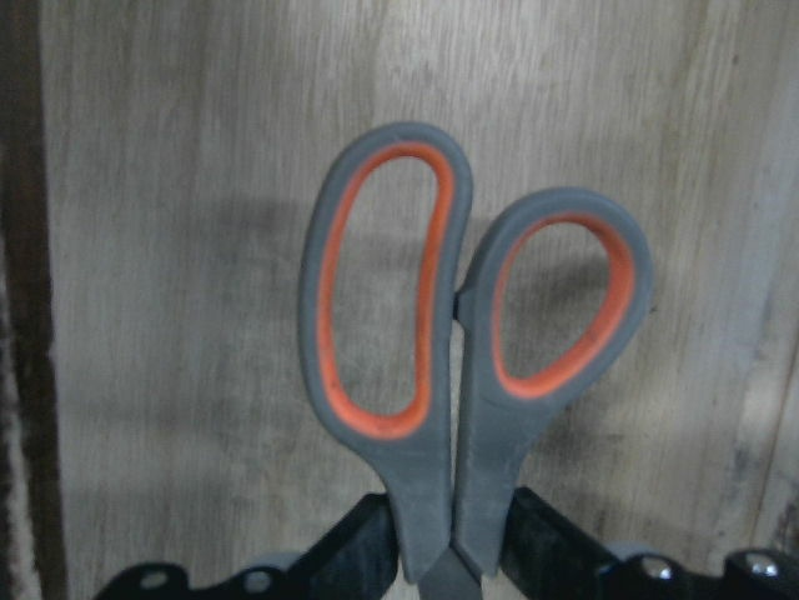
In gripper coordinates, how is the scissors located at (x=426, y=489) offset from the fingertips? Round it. left 1 cm, up 2 cm and back 2 cm
